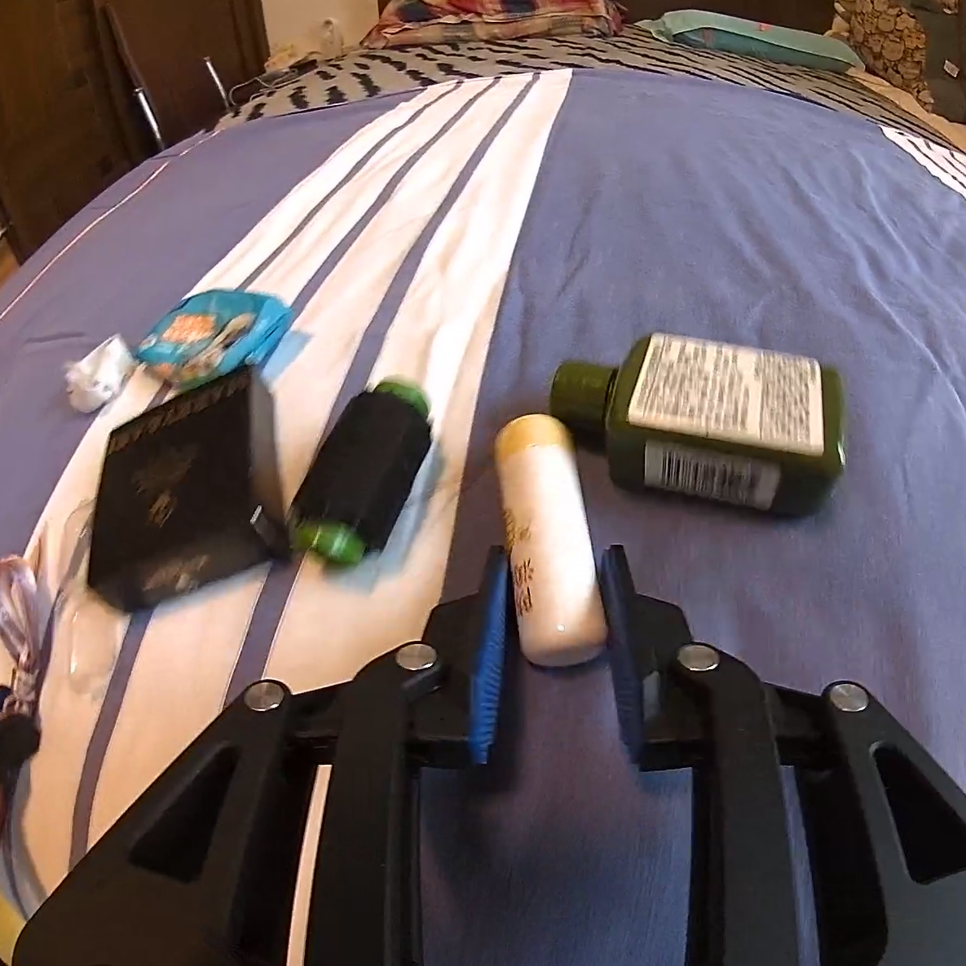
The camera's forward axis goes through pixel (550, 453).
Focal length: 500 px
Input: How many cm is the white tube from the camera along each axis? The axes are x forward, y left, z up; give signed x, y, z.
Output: (11.3, 0.1, -2.1)
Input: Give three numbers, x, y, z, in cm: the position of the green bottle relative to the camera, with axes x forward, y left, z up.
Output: (11.6, -4.2, 0.3)
